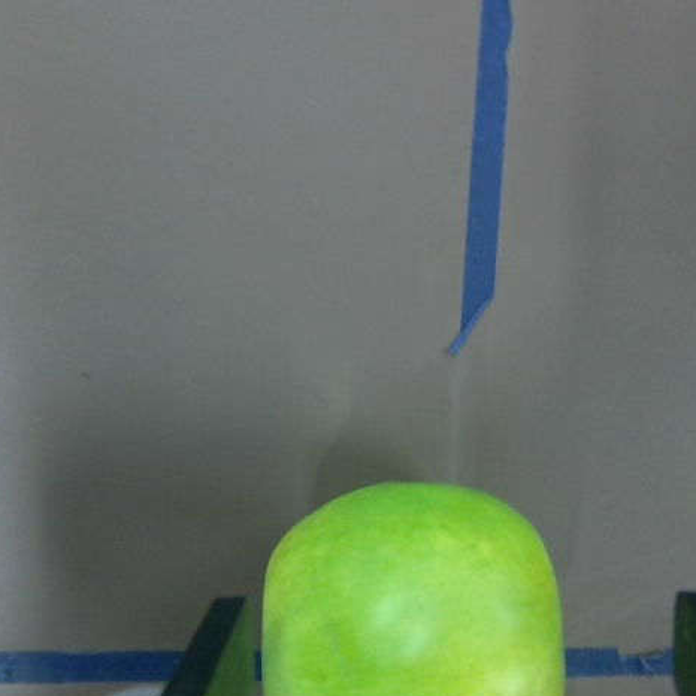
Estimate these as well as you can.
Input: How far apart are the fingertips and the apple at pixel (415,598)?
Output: 0.013 meters
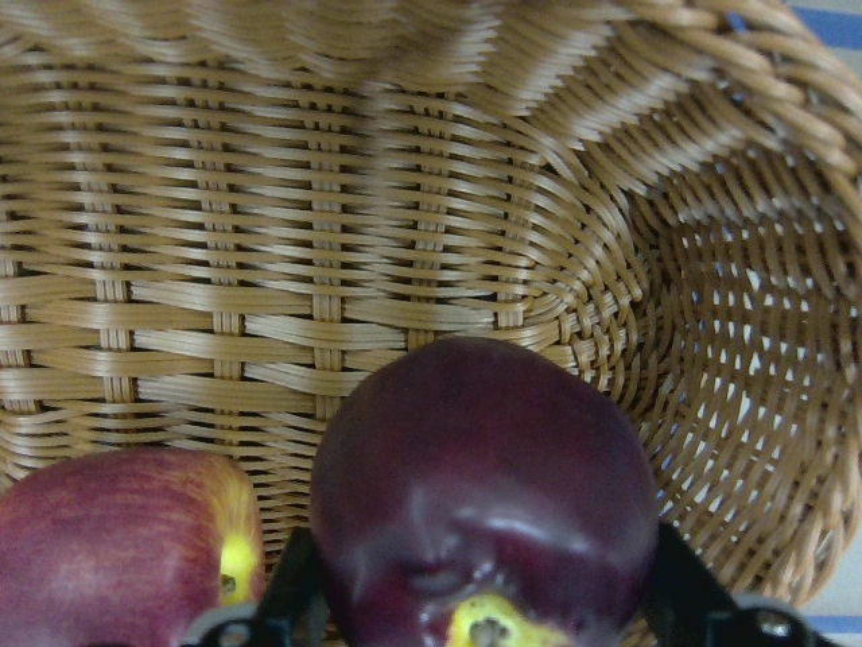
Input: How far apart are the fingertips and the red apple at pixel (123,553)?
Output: 0.088 meters
